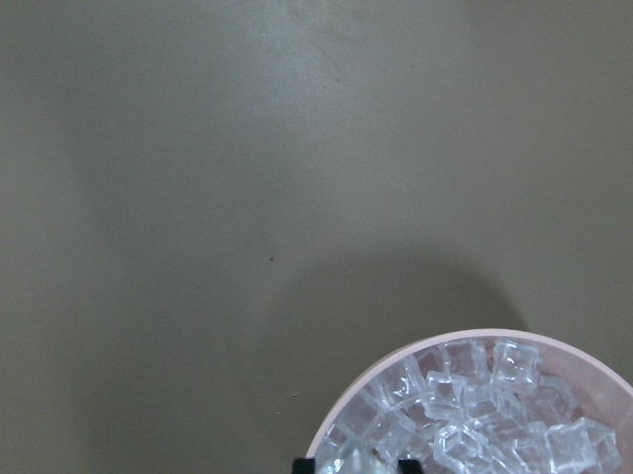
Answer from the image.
What depth does the camera see the surface at (327, 129) at (cm)?
Answer: About 32.9 cm
What is the true 3D distance from the surface at (327, 129) to the surface at (141, 341) (cm)?
Answer: About 19.8 cm
What's the camera depth reading for the surface at (58, 196) (cm)?
Answer: About 32.1 cm
